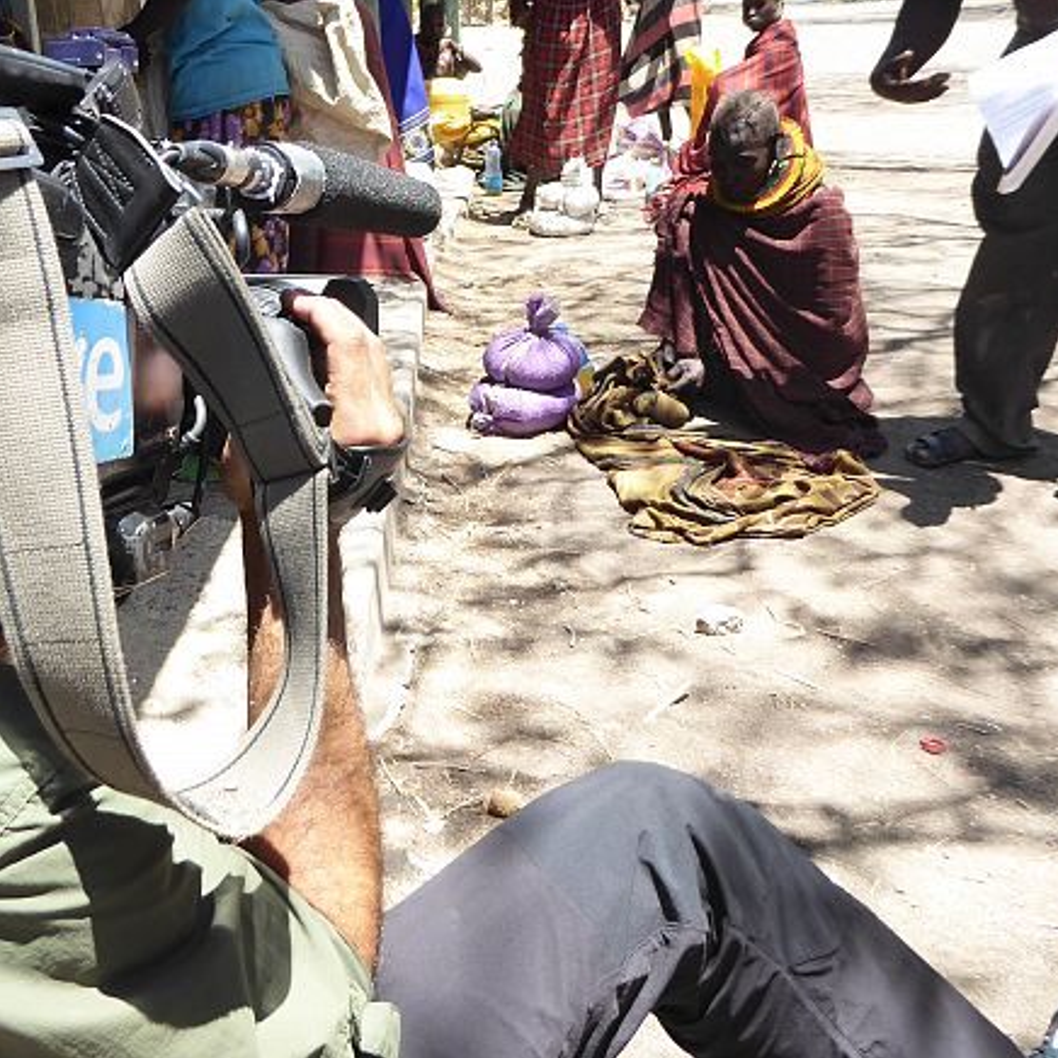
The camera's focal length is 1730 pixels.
how far is the shotgun microphone seen at (314, 185) from the clipboard papers seen at (1032, 98) in real life
In m, please. Digits only.

1.77

What depth would a depth sensor at the camera report for the clipboard papers seen at (1032, 98) in m? Digits only.

2.59

